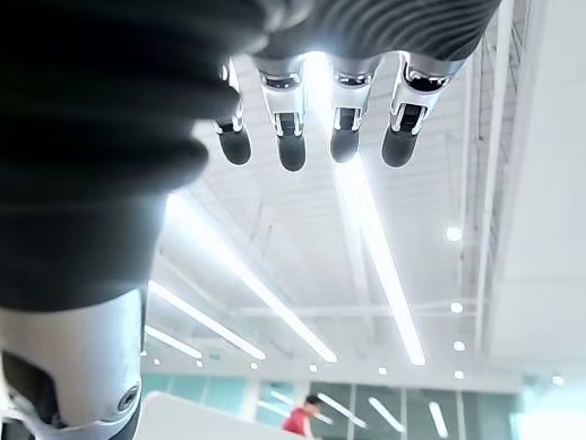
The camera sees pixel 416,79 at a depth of 11.6 centimetres.
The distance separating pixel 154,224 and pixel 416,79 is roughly 9.3 centimetres.
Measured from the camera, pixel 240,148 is 16.7 centimetres away.
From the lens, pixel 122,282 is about 6.6 centimetres away.
